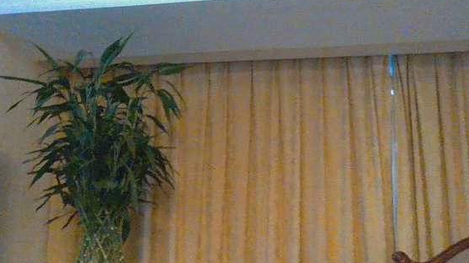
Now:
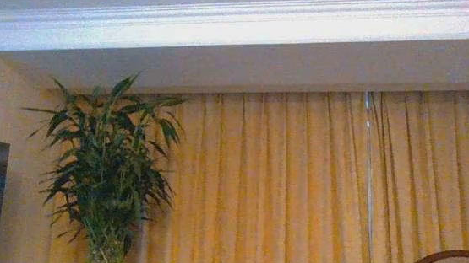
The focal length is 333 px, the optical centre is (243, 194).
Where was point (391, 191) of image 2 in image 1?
[419, 167]
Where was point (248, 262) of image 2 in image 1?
[259, 247]
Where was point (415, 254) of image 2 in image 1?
[446, 237]
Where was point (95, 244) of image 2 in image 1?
[88, 229]
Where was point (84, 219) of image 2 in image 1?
[76, 203]
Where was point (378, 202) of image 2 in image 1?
[403, 179]
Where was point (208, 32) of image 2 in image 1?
out of view
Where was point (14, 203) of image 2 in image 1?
[5, 187]
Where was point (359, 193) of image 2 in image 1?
[382, 169]
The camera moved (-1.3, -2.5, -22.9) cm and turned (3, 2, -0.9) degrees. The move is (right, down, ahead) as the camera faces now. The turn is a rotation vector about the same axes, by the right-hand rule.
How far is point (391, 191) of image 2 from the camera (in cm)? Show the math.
Match in image 1: (419, 167)
Lens distortion: small
Corrected for the turn = (419, 167) rotated by (-3, -2, 0.9) degrees = (404, 187)
Shift in x = 404 - 391 = 13 px
Pixels from centre = 404 - 243 = 161 px
Depth = (focal length · move right - pixels from centre · move ahead) / shift = (333 · (-1.3) - 161 · (-22.9)) / 13 = (-432.9 - (-3686.9)) / 13 = 3254 / 13 = 250.3 cm
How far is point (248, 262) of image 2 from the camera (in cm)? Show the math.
Match in image 1: (259, 247)
Lens distortion: small
Corrected for the turn = (259, 247) rotated by (-3, -2, 0.9) degrees = (246, 265)
Shift in y = 265 - 262 = 3 px, too small to triangulate
Depth ≈ 252.3 cm
